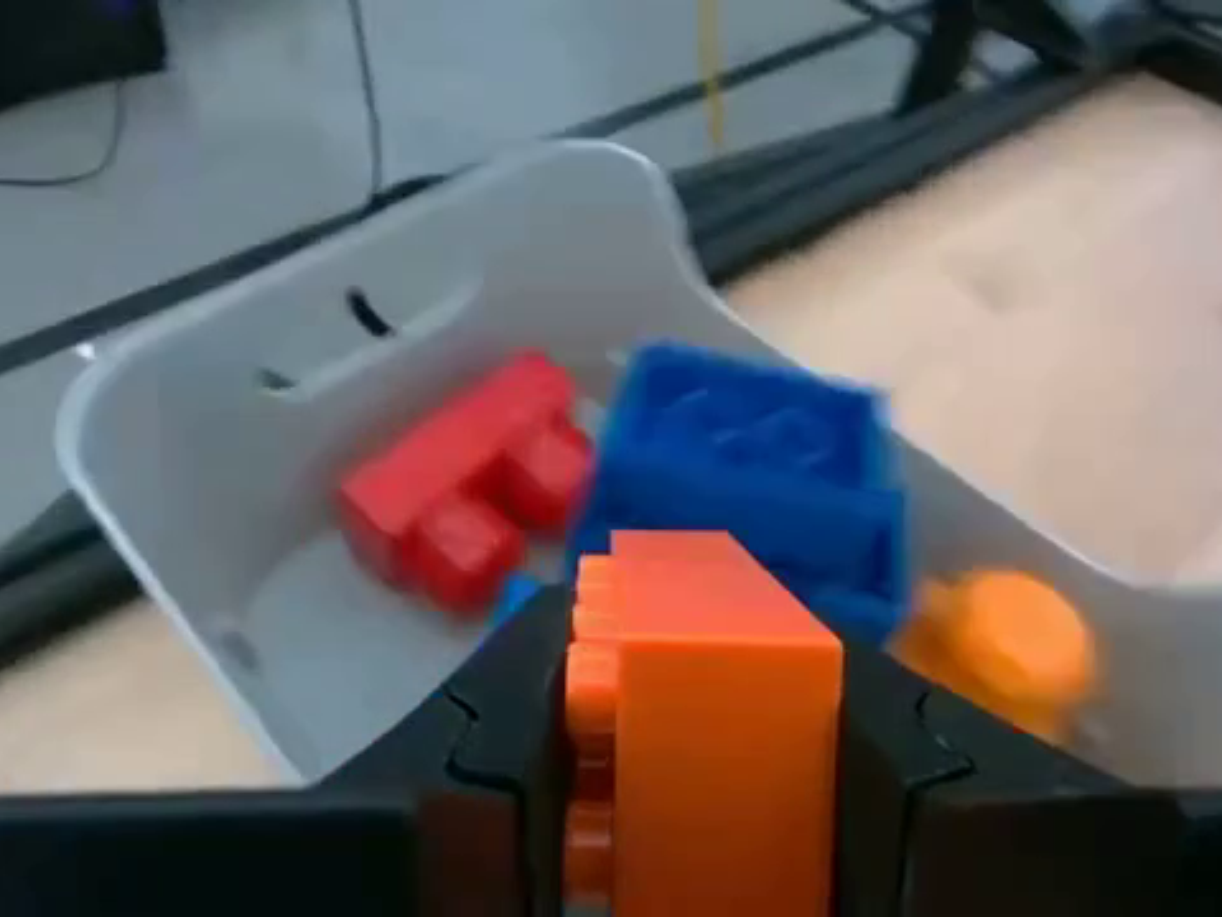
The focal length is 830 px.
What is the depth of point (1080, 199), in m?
0.339
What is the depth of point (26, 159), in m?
1.704
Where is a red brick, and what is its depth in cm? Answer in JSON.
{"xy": [469, 480], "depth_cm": 19.3}
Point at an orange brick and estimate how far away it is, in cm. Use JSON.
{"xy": [698, 686], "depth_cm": 6.9}
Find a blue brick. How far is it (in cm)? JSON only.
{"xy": [752, 477], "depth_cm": 14.5}
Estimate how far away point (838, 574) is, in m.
0.143
